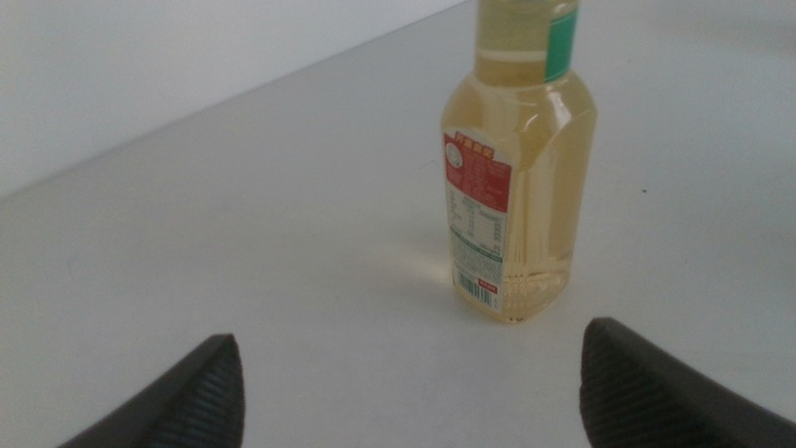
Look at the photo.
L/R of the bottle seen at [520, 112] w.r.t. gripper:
Right.
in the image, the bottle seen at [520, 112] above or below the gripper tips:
Above.
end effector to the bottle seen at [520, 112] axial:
5.4 in.
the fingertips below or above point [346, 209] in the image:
Below.
